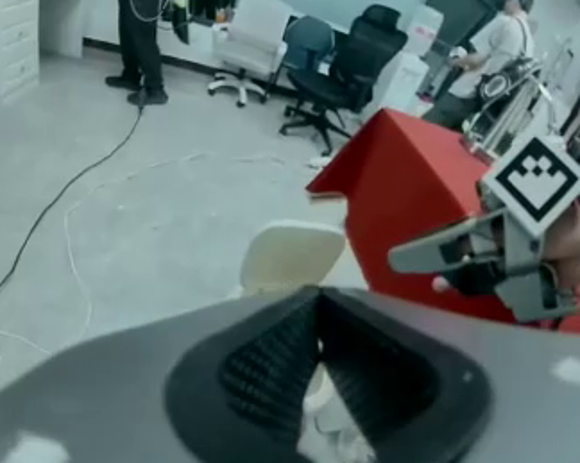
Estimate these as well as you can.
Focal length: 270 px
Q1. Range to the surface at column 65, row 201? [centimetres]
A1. Roughly 97 centimetres.

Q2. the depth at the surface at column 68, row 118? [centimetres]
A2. Roughly 124 centimetres.

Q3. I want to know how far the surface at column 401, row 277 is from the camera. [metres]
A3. Roughly 0.48 metres.

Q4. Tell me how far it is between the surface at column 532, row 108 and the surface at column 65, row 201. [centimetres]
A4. Roughly 430 centimetres.

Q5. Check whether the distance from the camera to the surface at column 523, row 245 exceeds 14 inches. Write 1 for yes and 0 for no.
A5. 0

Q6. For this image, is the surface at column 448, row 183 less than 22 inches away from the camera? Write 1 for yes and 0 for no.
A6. 1

